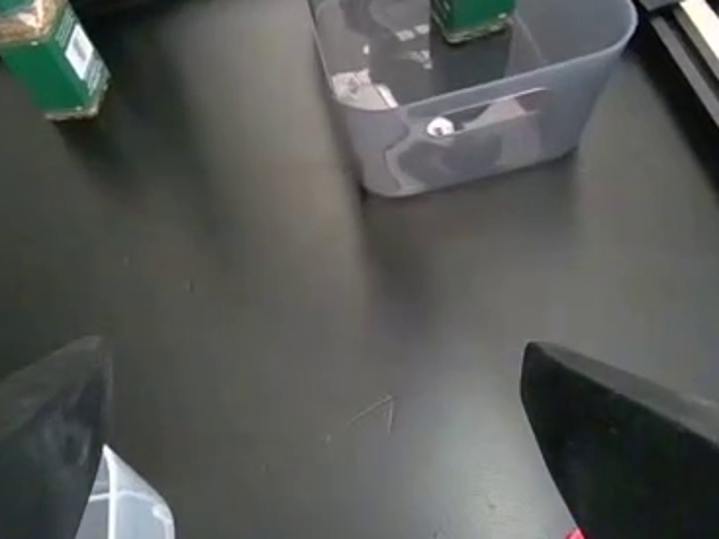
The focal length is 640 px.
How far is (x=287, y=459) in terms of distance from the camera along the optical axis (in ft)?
0.981

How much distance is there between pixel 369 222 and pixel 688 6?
0.216 meters

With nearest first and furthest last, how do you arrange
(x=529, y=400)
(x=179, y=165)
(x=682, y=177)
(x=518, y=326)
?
(x=529, y=400) → (x=518, y=326) → (x=682, y=177) → (x=179, y=165)

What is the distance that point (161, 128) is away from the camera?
1.334 ft

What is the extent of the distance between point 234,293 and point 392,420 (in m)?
0.109

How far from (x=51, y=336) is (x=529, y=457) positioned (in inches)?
10.09

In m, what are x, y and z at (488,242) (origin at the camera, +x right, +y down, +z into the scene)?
(0.065, -0.014, 0.345)

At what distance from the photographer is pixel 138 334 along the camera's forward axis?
33.6cm

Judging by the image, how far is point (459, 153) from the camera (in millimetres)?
328

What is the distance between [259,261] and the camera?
35.2 cm

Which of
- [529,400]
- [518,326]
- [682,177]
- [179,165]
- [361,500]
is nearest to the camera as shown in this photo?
[529,400]

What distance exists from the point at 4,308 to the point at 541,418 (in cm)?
34.3

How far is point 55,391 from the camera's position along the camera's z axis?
0.262 ft

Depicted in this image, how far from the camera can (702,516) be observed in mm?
77

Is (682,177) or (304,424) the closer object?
(304,424)

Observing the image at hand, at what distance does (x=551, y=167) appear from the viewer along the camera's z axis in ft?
1.187

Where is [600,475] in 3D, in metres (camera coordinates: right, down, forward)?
(0.032, 0.028, 0.093)

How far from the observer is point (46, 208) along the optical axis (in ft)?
1.264

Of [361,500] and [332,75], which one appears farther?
[332,75]

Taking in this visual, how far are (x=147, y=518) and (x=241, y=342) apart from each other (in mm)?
103

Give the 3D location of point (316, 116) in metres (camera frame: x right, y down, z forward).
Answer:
(-0.028, -0.096, 0.398)

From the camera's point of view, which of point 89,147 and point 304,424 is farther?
point 89,147

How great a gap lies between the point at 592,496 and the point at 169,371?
266 mm
